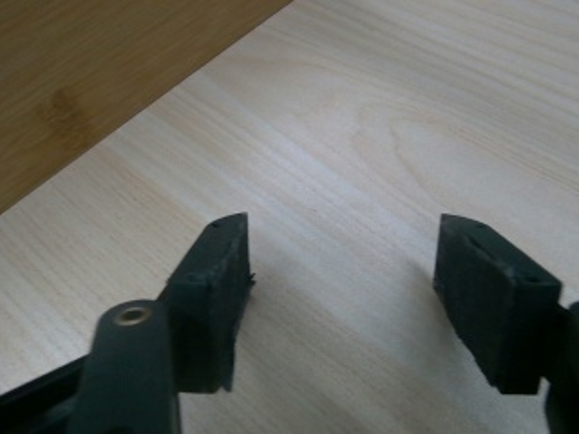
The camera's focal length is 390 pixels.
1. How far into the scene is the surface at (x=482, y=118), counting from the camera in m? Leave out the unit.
0.138
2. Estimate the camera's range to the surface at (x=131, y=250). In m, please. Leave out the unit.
0.118
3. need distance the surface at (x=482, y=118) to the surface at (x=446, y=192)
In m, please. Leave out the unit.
0.037
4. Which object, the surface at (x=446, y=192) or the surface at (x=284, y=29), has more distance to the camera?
surface at (x=284, y=29)
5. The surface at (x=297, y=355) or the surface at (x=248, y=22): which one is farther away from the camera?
surface at (x=248, y=22)
